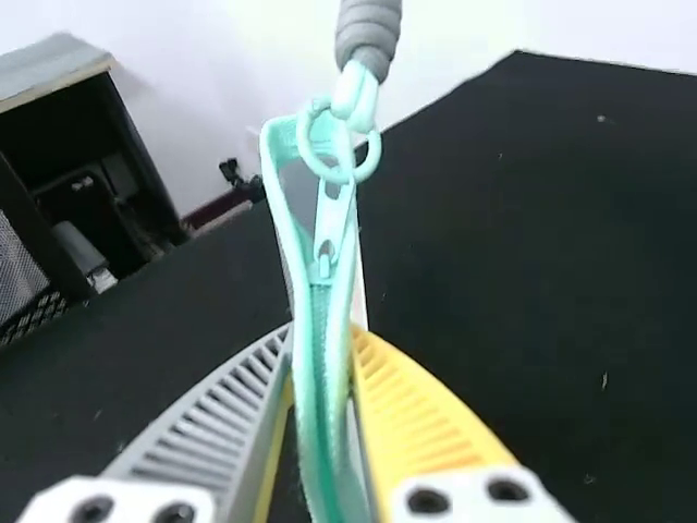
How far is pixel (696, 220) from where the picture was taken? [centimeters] About 41.2 cm.
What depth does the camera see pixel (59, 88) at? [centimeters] About 125.6 cm.
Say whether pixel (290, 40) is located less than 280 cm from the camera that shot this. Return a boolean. True
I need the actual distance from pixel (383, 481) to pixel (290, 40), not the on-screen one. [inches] About 50.5 in.
